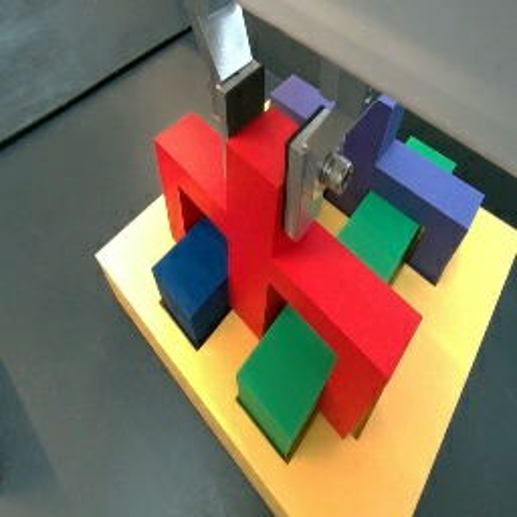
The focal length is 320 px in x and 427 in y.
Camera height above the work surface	24.0 centimeters.
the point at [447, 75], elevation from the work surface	20.6 centimeters.
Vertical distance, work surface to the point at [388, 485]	5.4 centimeters.
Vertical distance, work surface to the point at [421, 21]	21.1 centimeters.
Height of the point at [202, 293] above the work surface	8.2 centimeters.
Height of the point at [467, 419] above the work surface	0.0 centimeters.
